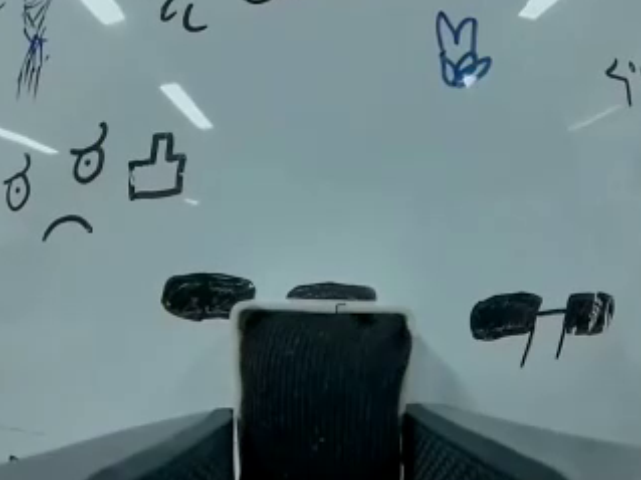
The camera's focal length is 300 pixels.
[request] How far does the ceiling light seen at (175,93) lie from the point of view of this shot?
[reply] 11 centimetres
